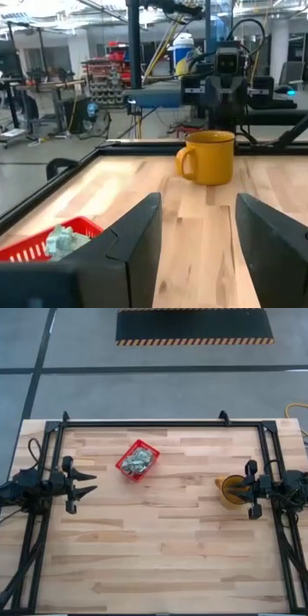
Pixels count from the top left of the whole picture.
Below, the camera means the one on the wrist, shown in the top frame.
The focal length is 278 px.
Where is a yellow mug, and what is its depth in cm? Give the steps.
Location: (208, 157)
Edge pixels: (175, 157), (233, 157)
Span in pixels = 233 − 175 = 58 px
Real span ≈ 12.0 cm
Distance from the camera = focal length × real span / span in pixels = 278 × 12.0 / 58 = 57.5 cm
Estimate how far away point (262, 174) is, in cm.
62.5
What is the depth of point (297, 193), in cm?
54.2
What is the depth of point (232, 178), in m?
0.618
